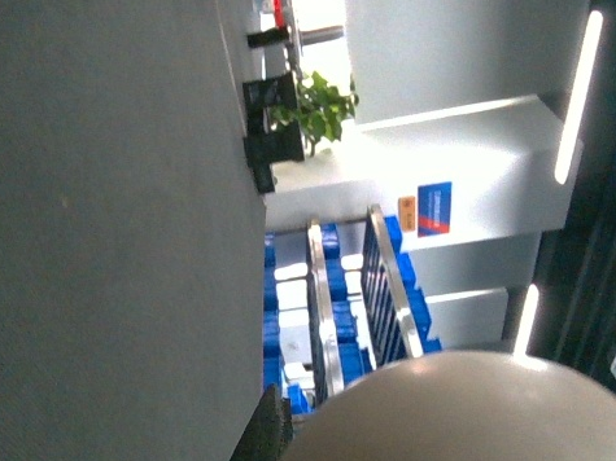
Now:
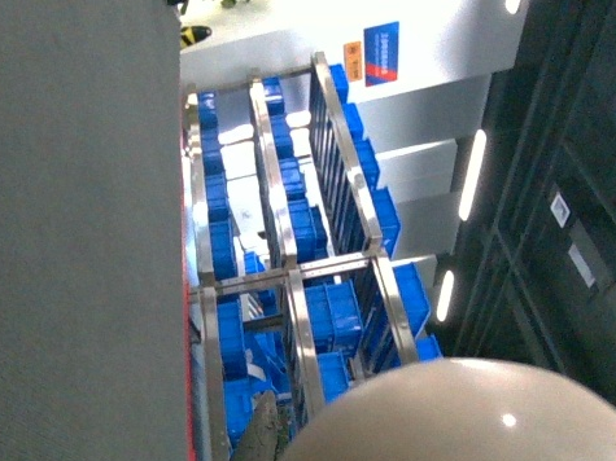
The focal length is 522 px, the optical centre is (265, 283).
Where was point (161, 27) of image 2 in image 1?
[252, 217]
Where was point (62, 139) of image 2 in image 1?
[188, 356]
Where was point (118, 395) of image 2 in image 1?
out of view
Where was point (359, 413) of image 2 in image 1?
on the gripper
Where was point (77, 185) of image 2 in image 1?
[192, 393]
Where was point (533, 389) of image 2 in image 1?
on the gripper
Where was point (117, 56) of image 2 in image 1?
[223, 260]
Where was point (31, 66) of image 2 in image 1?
[176, 304]
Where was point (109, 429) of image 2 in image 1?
out of view
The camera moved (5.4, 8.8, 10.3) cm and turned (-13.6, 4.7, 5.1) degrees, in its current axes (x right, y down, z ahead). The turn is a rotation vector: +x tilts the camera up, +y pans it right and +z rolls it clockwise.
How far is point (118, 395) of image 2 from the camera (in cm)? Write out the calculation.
In image 1: out of view, so can't triangulate
Estimated depth ≈ 51.2 cm
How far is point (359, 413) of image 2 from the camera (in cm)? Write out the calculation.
In image 1: it moves with the camera, so can't triangulate
Estimated depth ≈ 8.3 cm
